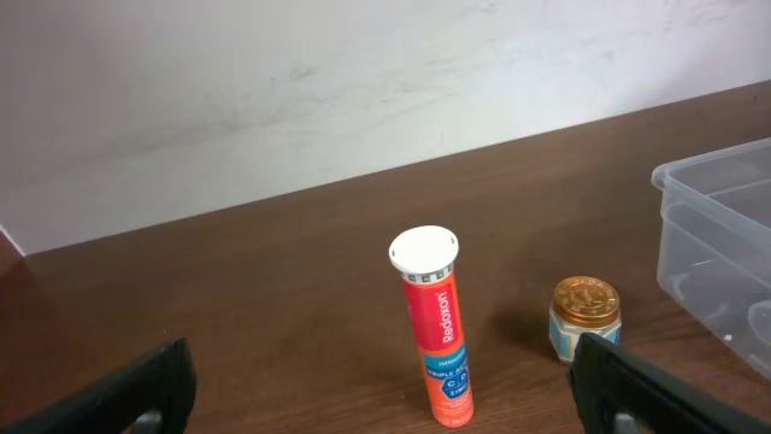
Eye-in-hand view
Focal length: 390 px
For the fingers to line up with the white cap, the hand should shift 1.8 cm right.
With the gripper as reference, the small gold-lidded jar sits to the right.
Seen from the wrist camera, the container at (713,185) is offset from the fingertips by 24.3 cm right.
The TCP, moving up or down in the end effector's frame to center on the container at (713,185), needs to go 3.2 cm down.
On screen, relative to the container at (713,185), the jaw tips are lower.
